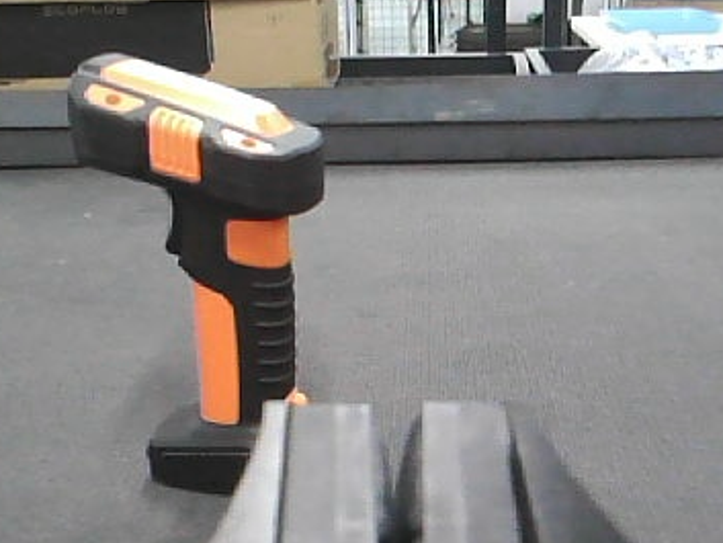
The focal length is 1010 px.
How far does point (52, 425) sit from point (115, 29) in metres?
0.592

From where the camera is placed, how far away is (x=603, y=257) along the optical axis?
71.1 centimetres

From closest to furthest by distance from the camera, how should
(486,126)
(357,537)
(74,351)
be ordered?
(357,537)
(74,351)
(486,126)

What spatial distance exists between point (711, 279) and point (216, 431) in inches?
14.31

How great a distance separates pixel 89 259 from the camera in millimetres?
760

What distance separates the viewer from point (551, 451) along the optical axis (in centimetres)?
10.4

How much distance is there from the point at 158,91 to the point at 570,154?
2.100 feet

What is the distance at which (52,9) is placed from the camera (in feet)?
3.307

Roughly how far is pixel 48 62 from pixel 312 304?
0.519m

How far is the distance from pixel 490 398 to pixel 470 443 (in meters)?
0.421

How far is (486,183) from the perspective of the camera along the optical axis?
0.905 meters

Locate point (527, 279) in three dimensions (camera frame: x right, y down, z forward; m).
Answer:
(0.111, 0.006, 0.678)

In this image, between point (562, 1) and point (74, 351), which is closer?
point (74, 351)

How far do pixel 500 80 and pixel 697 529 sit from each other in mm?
634

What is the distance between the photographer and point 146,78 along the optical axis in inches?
16.10

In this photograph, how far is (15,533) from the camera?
0.432 meters

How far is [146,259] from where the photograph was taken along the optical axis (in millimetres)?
754

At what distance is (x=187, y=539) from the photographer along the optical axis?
0.422 metres

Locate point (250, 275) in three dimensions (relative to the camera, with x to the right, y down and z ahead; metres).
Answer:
(-0.045, 0.002, 0.421)

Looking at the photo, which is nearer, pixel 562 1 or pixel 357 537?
pixel 357 537

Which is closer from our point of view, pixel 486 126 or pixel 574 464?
pixel 574 464

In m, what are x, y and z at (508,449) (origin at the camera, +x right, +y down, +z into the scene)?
(0.015, 0.018, 0.106)

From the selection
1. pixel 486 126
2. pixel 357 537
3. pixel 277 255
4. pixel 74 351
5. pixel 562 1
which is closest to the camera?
pixel 357 537
